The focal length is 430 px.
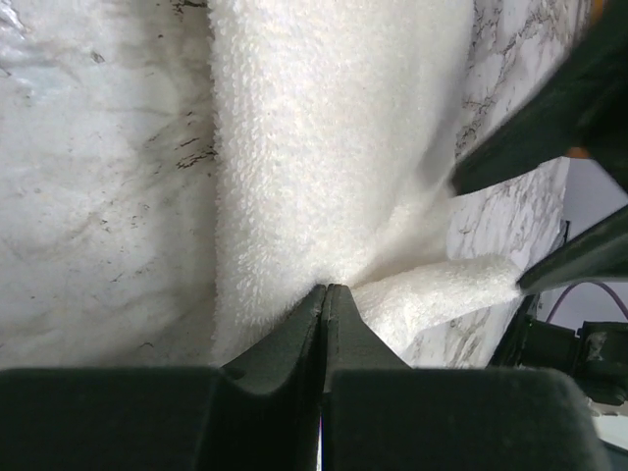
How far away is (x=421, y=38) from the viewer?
168 mm

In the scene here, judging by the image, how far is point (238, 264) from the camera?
11.7 cm

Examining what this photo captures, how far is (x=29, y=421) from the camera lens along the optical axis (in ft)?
0.107

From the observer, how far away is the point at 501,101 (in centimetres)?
30.0

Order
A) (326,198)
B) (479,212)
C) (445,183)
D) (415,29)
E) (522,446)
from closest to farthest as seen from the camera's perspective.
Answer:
(522,446)
(326,198)
(415,29)
(445,183)
(479,212)

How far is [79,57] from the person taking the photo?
0.084 meters

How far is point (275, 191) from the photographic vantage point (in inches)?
4.77

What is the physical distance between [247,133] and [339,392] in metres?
0.089

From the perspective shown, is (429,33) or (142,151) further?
(429,33)

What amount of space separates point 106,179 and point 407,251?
13.3cm

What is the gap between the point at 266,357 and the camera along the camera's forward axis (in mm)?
83

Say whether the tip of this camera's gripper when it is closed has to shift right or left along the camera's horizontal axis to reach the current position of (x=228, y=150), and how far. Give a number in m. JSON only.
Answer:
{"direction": "left", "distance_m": 0.026}

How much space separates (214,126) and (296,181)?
1.11 inches

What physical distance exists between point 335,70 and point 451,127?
0.099 m

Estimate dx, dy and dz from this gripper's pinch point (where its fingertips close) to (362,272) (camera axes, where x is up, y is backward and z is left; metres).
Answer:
(0.006, -0.016, -0.015)

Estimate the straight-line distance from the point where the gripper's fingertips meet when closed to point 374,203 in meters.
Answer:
0.039

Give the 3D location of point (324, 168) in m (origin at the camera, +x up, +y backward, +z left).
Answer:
(0.021, -0.135, -0.004)

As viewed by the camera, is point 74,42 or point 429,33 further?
point 429,33

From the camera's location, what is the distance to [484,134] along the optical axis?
28.3 cm

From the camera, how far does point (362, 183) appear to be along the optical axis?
0.500 feet

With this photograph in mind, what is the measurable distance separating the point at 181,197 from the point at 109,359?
4.1 centimetres

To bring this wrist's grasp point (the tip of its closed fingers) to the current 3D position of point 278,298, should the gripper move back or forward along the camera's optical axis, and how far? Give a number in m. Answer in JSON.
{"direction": "back", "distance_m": 0.020}

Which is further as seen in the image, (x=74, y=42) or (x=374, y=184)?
(x=374, y=184)

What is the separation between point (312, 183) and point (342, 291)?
35mm

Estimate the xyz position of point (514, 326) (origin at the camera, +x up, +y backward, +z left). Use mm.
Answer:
(-110, -497, -245)

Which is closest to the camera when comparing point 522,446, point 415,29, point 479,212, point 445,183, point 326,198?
point 522,446

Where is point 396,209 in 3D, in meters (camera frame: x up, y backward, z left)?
(0.011, -0.176, -0.035)
